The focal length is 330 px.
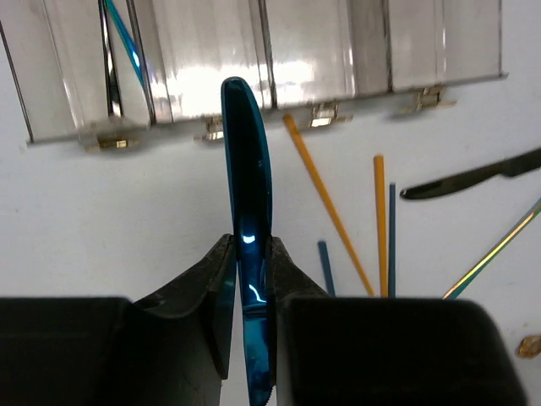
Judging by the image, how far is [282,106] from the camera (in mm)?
276

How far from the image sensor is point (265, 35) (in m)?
0.263

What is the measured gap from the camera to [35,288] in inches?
11.50

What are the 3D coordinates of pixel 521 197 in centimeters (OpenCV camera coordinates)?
(24.5, -0.8, 31.2)

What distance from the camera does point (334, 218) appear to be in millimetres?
299

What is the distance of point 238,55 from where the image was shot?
0.869ft

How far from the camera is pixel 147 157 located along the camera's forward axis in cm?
27.6

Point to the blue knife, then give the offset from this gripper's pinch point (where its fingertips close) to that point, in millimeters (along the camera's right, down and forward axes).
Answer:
(245, 170), offset (-2, -31, -16)

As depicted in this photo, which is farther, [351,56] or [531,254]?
[531,254]

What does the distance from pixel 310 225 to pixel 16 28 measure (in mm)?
267

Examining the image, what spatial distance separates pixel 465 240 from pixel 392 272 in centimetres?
7.7

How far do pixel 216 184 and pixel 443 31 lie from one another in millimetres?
230

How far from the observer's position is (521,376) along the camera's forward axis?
356mm

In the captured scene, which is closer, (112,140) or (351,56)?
(112,140)

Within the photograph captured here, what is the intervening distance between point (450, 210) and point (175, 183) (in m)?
0.253

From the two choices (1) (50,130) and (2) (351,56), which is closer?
(1) (50,130)

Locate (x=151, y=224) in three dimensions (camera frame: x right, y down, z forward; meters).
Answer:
(-0.098, 0.016, 0.288)

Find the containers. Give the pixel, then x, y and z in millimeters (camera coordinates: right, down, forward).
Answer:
(313, 50), at (40, -127, 269)

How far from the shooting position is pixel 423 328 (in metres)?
0.032
